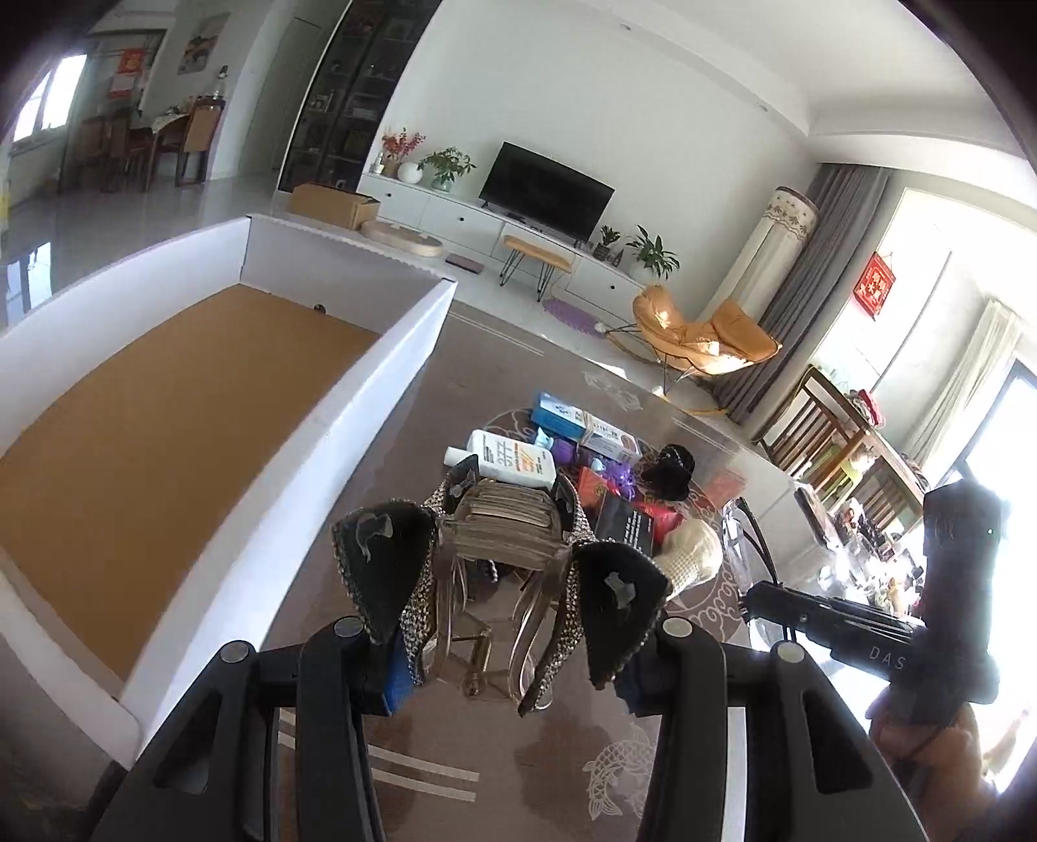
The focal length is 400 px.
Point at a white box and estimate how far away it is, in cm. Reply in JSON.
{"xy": [362, 388], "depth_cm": 23.3}
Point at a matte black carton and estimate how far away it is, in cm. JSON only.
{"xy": [625, 523], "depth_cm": 34.9}
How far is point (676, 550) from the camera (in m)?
0.351
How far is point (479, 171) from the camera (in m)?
2.506
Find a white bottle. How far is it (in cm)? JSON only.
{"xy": [512, 458], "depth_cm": 38.5}
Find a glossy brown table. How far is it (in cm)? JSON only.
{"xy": [492, 757], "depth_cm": 19.2}
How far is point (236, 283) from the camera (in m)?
0.425
